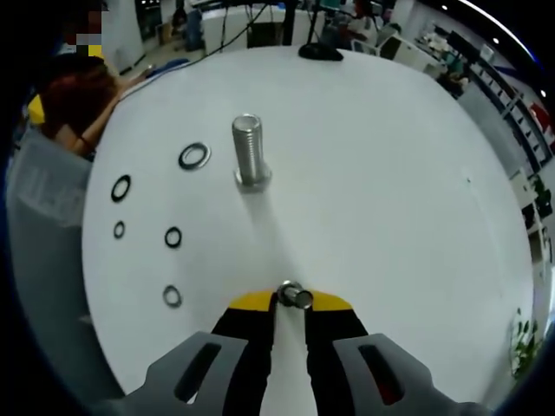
From this vantage point, how far off is the point at 249,195?
Answer:
157 millimetres.
what depth is the point at 322,229 at
Answer:
151 millimetres.
depth of the point at 249,221
Answer:
148 millimetres.
Compute the depth of the point at 310,275 in camera coordinates.
Answer:
135 millimetres.
What is the distance between the camera and the point at 348,229?
Answer:
152 millimetres.
Work out how far the point at 135,183 is from the camera's viewpoint.
Answer:
153 millimetres.
Measure how far the point at 348,229 and the point at 249,221 are from each other.
Answer:
84 millimetres.
